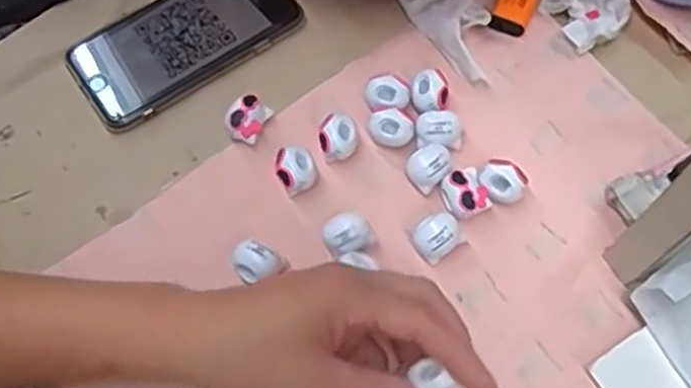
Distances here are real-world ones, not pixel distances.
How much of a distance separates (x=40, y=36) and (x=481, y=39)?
27.3 cm

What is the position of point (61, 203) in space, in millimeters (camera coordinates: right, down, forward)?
(-162, 5, 421)

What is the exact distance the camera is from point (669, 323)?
0.366 meters

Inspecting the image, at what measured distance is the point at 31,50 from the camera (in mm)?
454

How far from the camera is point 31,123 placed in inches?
17.26

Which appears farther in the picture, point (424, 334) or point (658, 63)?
point (658, 63)

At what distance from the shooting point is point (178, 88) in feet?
1.438

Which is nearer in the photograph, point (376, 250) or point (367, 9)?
point (376, 250)

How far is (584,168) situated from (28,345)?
0.985ft

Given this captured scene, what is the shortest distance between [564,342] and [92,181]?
0.904 ft

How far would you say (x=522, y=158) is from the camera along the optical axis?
0.417 metres

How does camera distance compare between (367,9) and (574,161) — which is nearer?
(574,161)

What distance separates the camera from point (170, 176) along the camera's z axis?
1.377 ft

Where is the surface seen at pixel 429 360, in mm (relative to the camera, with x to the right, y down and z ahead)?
(39, 78, 347)

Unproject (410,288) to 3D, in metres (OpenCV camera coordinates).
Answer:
(0.031, 0.045, 0.352)

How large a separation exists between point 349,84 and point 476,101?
0.253 feet

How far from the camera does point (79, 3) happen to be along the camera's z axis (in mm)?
453

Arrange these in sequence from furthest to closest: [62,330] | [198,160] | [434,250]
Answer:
1. [198,160]
2. [434,250]
3. [62,330]

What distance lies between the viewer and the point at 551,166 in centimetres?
41.7

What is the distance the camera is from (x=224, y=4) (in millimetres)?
455

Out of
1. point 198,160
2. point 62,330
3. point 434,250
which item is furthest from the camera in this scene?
point 198,160

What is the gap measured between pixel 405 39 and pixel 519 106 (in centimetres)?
8.2

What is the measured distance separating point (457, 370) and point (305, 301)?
0.245ft
